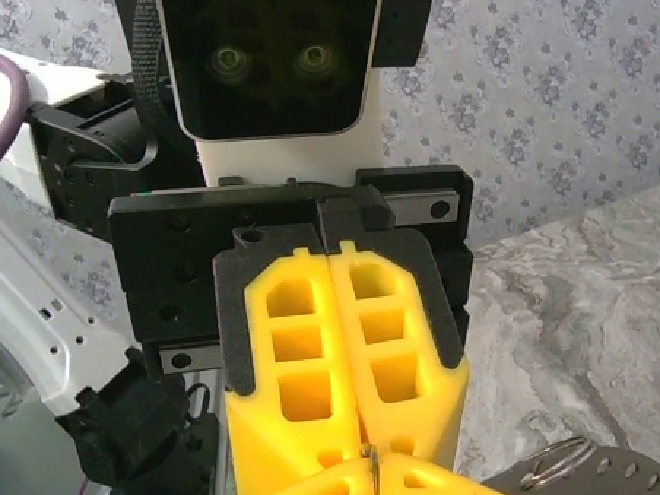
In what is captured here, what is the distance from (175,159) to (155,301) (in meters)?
0.101

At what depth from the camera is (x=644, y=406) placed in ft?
1.421

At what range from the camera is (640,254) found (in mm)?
610

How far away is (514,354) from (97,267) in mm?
521

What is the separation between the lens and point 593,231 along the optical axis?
682 mm

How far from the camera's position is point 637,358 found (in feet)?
1.577

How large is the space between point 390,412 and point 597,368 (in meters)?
0.444

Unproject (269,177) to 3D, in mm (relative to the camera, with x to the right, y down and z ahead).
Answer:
(-18, -21, 171)

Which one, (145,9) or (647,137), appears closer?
(145,9)

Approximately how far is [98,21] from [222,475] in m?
0.491

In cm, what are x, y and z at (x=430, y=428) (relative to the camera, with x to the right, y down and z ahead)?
(1.9, 3.5, 10.9)

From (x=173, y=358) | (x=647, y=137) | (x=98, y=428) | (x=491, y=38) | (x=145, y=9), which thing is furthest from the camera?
(x=647, y=137)

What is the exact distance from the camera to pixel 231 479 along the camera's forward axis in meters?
0.515

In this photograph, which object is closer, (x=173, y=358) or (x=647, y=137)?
(x=173, y=358)

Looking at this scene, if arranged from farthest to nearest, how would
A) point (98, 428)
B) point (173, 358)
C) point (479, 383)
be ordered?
1. point (479, 383)
2. point (98, 428)
3. point (173, 358)

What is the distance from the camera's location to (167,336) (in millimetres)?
166

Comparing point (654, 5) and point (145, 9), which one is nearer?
point (145, 9)

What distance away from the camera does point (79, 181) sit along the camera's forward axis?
0.255 meters

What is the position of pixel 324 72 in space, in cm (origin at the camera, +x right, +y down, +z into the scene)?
(-0.1, -3.9, 13.0)

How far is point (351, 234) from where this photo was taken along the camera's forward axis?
141 mm

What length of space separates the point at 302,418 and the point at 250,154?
7.9 centimetres

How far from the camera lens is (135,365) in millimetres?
447

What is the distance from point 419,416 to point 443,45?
64.9 centimetres
